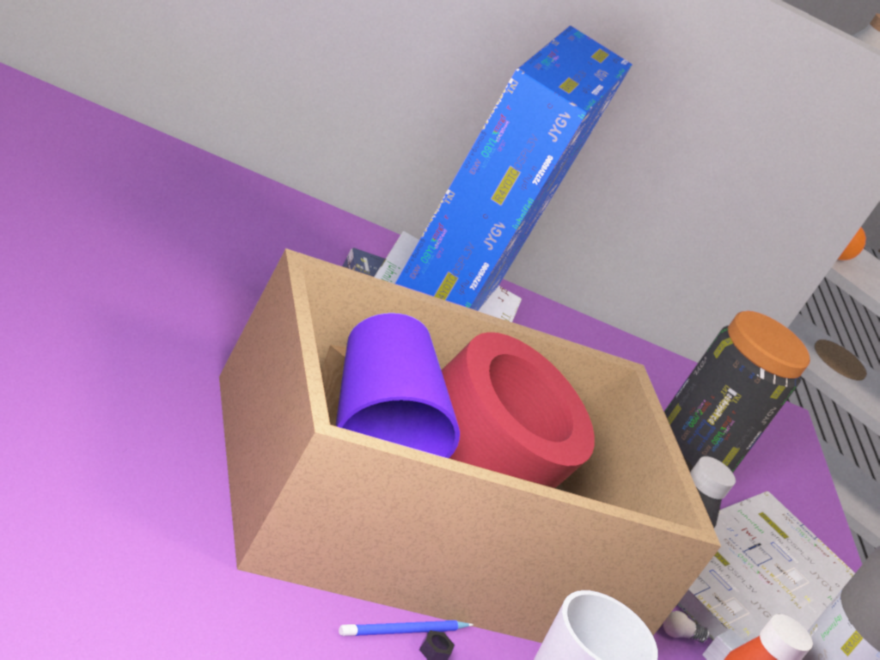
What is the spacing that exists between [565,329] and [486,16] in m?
0.31

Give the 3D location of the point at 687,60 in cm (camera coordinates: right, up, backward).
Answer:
(24.0, 26.1, -160.7)

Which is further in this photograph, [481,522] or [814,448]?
[814,448]

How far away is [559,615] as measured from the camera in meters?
1.02

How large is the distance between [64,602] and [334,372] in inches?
11.15

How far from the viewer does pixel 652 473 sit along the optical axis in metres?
1.19

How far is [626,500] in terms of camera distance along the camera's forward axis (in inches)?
47.75

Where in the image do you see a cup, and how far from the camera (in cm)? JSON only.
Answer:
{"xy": [394, 373], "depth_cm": 105.1}

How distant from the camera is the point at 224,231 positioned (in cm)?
137.8

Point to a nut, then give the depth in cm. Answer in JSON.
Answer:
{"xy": [436, 645], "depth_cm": 108.2}

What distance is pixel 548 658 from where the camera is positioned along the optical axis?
102.6 centimetres

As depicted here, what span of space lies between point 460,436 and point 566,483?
8.32 inches

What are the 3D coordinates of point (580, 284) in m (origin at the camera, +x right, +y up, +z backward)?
(0.148, 0.047, -1.741)

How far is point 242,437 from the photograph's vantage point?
43.96 inches

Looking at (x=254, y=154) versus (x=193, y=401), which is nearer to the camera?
(x=193, y=401)

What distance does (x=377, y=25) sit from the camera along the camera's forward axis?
1.58 meters

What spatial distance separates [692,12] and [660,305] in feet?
1.08

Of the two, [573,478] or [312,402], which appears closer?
[312,402]

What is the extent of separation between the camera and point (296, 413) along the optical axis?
1.03 metres
